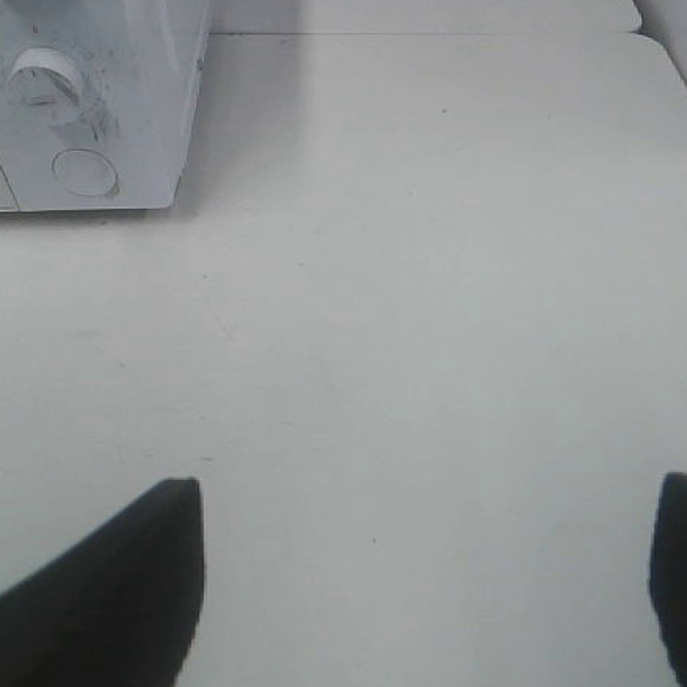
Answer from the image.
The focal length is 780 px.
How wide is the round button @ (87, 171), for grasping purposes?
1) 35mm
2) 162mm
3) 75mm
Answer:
1) 35mm
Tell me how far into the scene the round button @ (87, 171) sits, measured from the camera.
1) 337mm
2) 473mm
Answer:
2) 473mm
